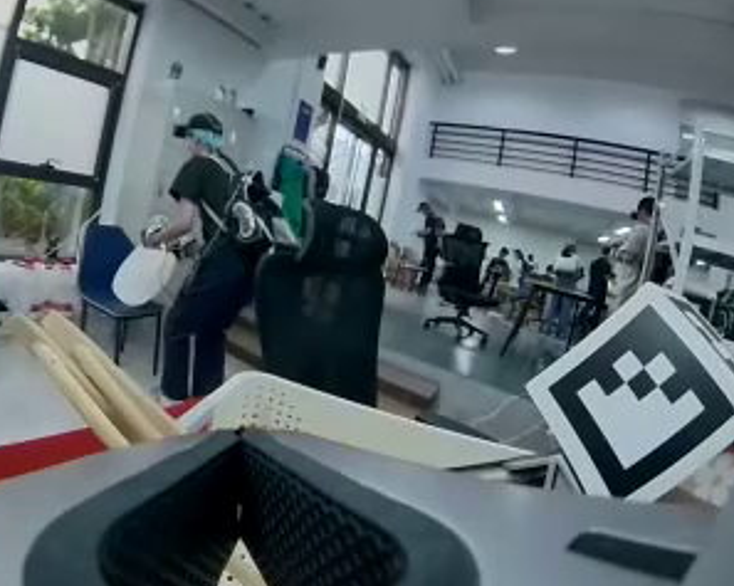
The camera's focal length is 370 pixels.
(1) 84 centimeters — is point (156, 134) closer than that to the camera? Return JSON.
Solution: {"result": false}
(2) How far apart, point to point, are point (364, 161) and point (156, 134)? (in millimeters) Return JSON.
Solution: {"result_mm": 3221}
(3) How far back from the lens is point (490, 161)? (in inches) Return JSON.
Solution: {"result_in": 175.8}
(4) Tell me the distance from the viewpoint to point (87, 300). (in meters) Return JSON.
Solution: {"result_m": 1.629}
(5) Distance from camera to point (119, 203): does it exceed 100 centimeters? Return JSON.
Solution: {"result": true}
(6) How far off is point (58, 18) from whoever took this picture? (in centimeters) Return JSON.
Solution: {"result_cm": 157.3}
